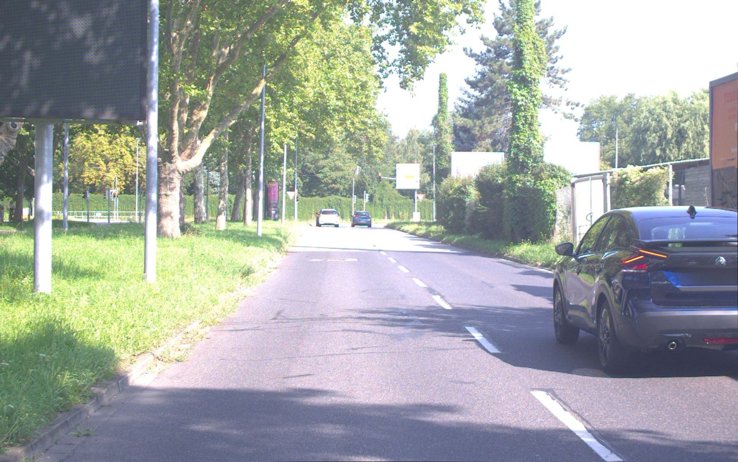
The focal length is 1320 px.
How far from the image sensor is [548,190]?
4211cm

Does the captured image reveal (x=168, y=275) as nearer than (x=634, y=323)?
No

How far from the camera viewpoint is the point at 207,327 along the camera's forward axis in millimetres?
15414

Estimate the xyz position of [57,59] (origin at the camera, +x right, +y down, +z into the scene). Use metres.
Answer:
(-3.75, -2.01, 15.98)

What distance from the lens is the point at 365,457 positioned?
778 cm

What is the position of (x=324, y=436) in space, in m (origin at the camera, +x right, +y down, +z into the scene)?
(-0.28, 1.36, 8.63)

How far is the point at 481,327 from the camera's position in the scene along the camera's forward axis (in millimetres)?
16255

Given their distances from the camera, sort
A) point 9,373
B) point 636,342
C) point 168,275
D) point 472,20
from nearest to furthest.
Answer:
point 9,373, point 636,342, point 168,275, point 472,20

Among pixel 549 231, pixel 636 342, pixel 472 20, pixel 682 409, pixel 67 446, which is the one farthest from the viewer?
pixel 549 231

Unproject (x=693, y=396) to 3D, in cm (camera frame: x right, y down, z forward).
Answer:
(261, 135, 1051)

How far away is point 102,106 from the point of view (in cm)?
1613

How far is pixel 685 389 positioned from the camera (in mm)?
10734

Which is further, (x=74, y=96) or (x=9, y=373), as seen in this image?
(x=74, y=96)

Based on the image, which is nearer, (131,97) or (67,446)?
(67,446)

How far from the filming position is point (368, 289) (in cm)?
2356

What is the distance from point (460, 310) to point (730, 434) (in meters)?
10.3

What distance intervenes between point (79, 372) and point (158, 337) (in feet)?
10.3

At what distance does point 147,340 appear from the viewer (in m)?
12.5

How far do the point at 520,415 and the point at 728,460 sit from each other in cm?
208

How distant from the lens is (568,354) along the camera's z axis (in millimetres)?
13498

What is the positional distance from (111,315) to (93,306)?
2.64 feet

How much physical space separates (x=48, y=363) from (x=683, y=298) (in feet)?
16.7

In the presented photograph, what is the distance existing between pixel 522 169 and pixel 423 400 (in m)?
33.5
